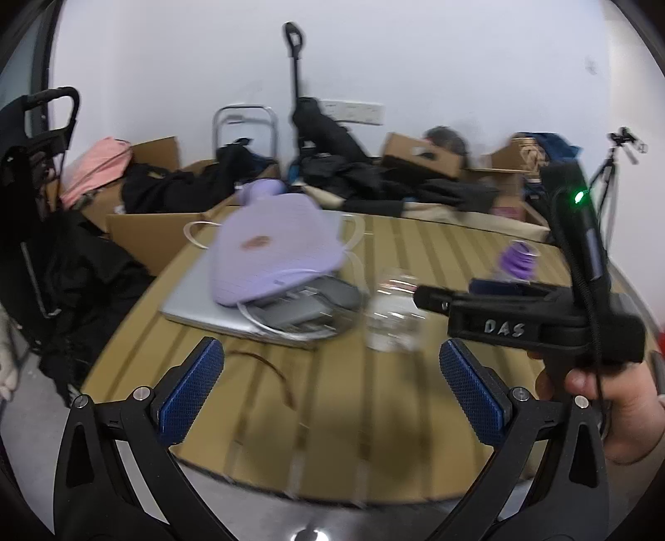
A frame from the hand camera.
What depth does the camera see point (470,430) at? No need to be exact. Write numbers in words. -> one hundred ninety-six millimetres
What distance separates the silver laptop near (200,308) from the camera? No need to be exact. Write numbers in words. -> two hundred ninety millimetres
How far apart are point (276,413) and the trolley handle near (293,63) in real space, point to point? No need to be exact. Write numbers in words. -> eight hundred sixty-seven millimetres
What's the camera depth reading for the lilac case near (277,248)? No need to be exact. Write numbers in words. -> three hundred thirty-four millimetres
